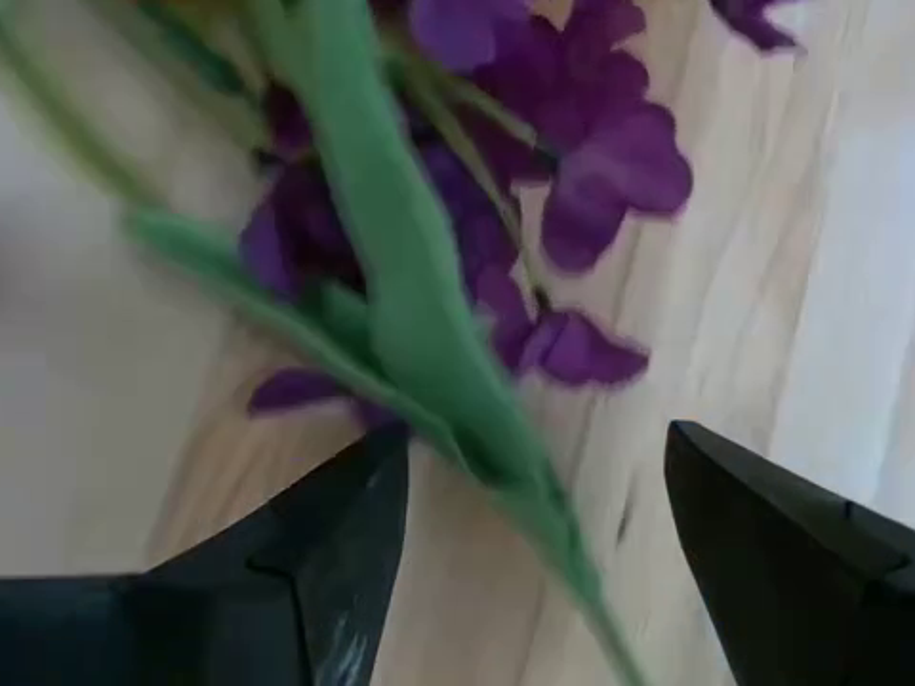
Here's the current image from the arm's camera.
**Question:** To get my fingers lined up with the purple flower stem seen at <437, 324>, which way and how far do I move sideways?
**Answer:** Approximately 17 mm to the left.

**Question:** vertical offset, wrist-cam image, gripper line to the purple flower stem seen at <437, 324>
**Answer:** It's 26 mm up.

